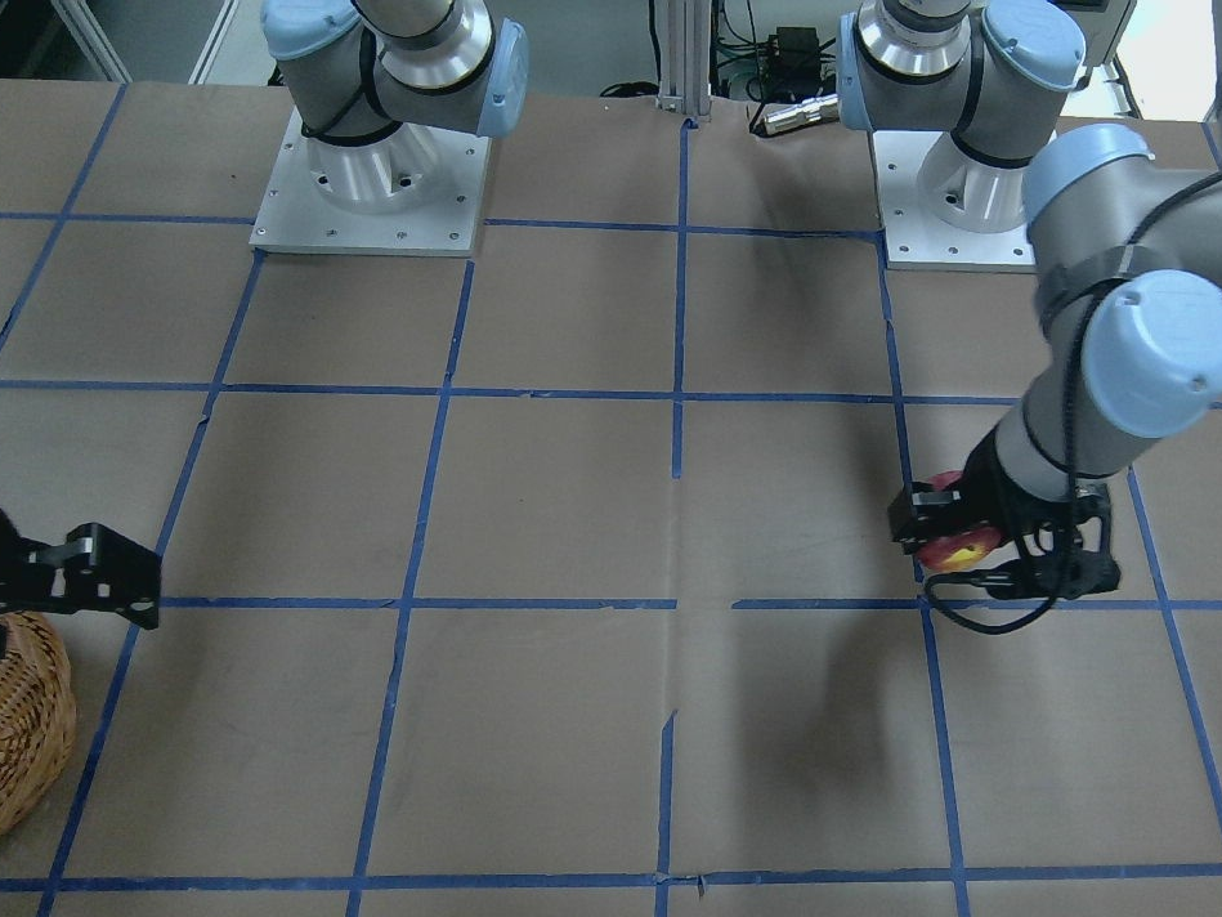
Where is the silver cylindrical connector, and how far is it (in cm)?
(810, 111), 117.9 cm
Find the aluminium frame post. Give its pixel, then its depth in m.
(684, 25), 1.086 m
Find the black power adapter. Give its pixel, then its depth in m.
(792, 50), 2.233 m
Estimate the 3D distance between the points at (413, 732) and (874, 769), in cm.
40.4
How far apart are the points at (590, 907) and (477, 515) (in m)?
0.380
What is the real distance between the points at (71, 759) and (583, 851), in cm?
44.0
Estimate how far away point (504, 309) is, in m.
1.021
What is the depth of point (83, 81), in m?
0.379
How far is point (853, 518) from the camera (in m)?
0.593
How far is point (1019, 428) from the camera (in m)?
0.967
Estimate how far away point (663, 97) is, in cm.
117.0
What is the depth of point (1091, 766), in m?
0.797
